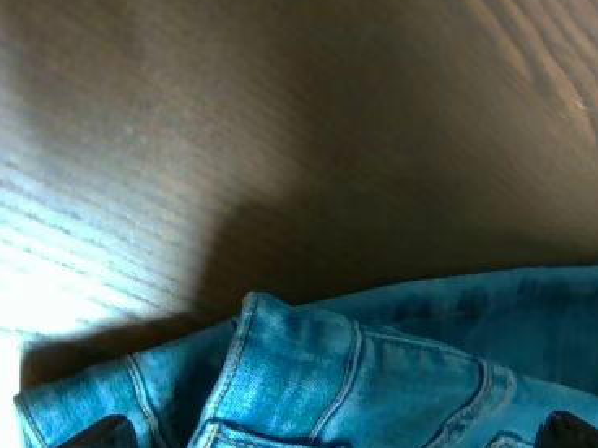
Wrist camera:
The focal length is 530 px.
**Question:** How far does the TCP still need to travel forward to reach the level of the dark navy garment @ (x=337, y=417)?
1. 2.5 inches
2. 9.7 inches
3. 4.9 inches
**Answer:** 1

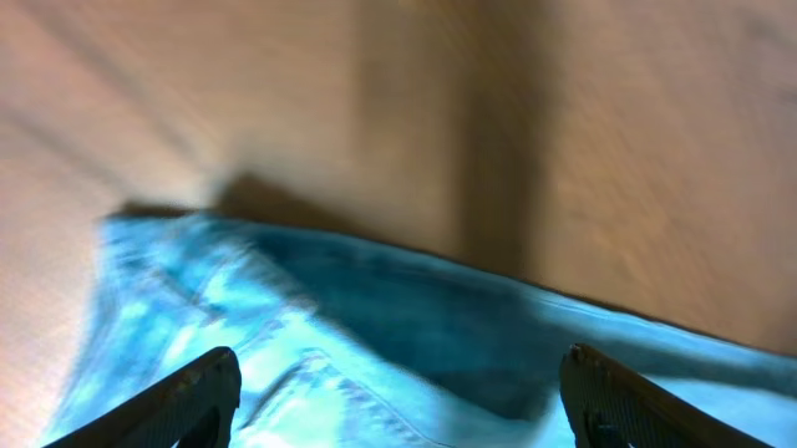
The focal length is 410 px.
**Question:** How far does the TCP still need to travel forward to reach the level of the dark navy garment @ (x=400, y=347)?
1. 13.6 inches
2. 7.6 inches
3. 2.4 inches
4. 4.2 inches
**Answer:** 2

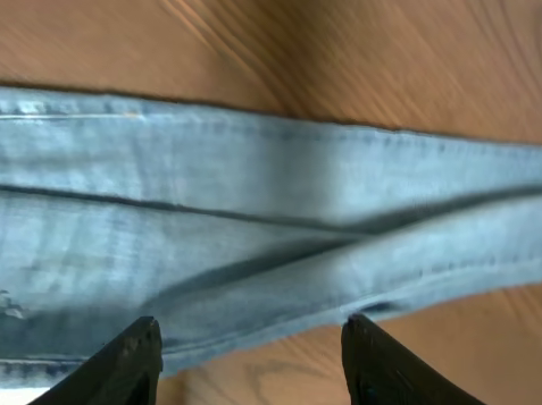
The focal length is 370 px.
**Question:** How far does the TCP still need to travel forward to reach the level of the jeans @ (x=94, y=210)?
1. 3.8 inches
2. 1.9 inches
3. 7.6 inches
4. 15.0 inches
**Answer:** 3

